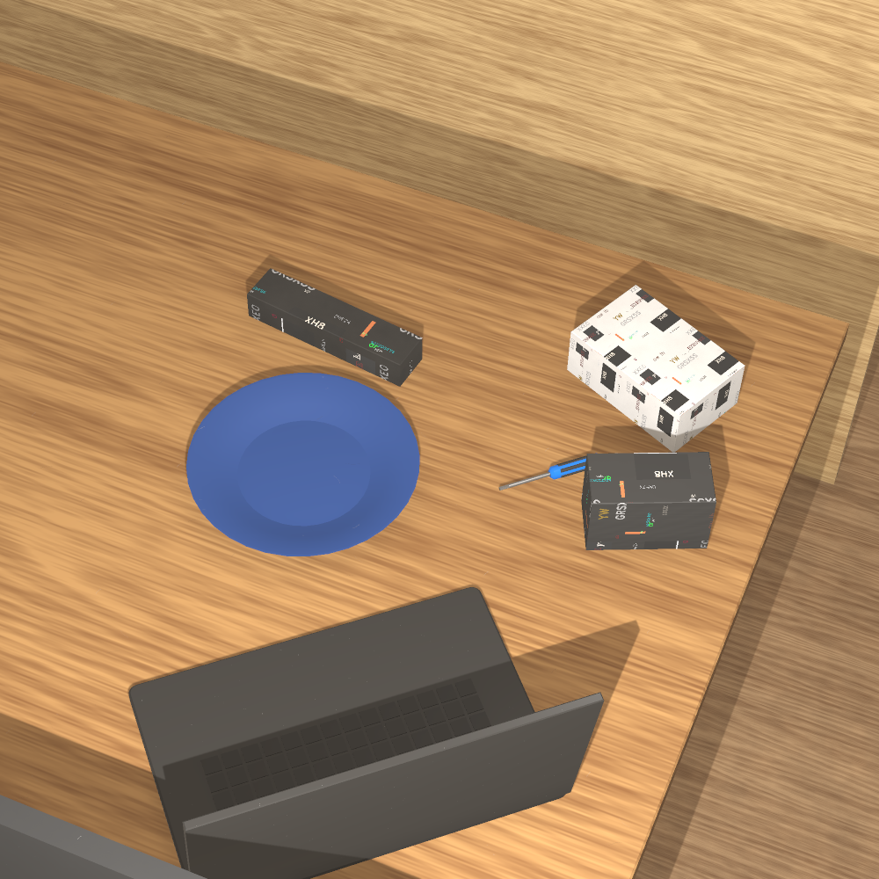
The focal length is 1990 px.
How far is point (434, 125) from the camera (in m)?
2.683
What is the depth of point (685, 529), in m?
1.961
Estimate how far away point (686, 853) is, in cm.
252.9
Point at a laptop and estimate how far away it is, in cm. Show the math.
Pixel: (347, 724)
Edges: (160, 799), (526, 693)
Span in pixels = sqrt((526 - 160)^2 + (799 - 693)^2) = 381 px
Actual span: about 35.1 cm
Distance from the camera = focal length * actual span / span in pixels = 1990 * 35.1 / 381 = 183.3 cm
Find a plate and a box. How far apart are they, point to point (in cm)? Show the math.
Plate: at (302, 464), depth: about 204.1 cm
Box: at (335, 327), depth: about 211.5 cm
Gap in the image plane: about 14.8 cm
Depth gap = 211.5 - 204.1 = 7.4 cm
Straight-line distance = sqrt(gap in the image plane^2 + depth gap^2) = sqrt(14.8^2 + 7.4^2) = 16.5 cm
